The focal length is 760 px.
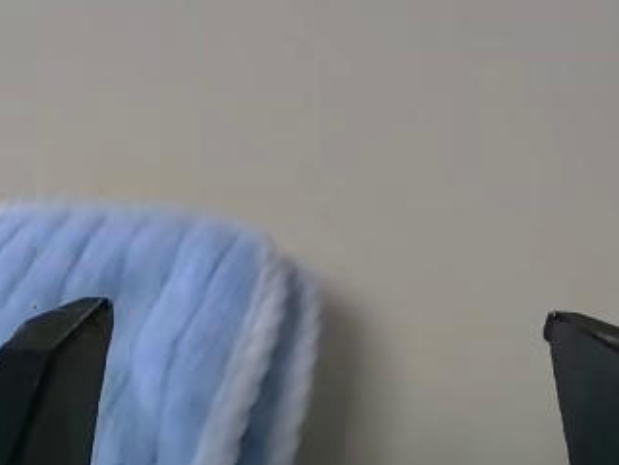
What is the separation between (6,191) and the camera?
0.925 feet

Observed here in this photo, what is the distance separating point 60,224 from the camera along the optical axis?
21.6cm

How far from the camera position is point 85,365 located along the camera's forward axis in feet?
0.357

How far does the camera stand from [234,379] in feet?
0.567

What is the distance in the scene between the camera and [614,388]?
104mm

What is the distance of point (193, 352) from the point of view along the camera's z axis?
0.176 meters

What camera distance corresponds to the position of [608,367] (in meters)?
0.106

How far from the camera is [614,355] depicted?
10.5 centimetres
